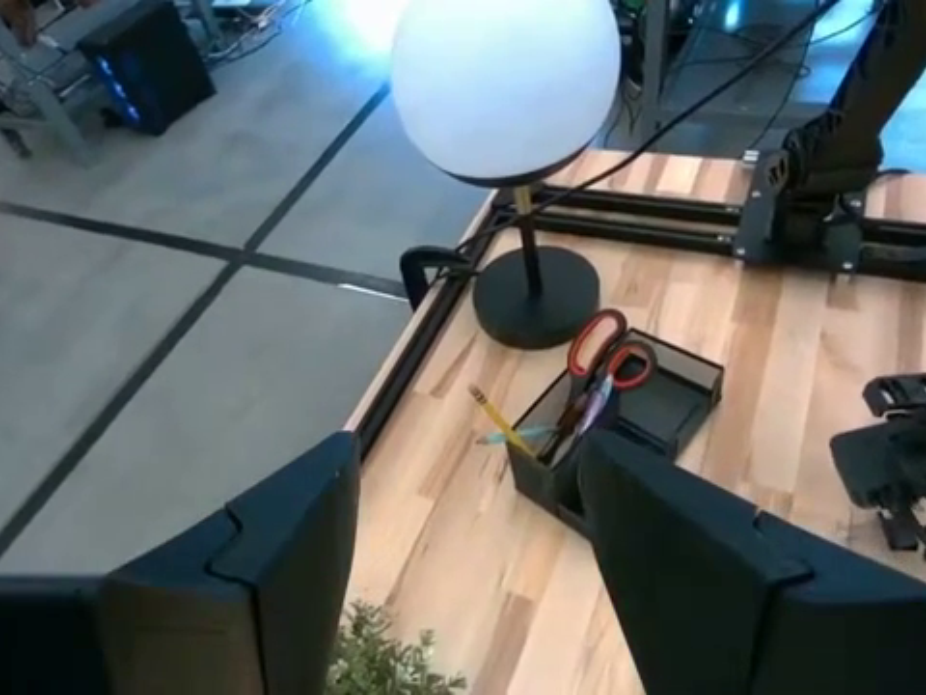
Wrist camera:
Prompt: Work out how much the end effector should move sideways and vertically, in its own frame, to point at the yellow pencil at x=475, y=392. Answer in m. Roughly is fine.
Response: Right 0.04 m, then down 0.16 m

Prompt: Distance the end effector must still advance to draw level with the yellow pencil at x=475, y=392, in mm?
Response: 387 mm

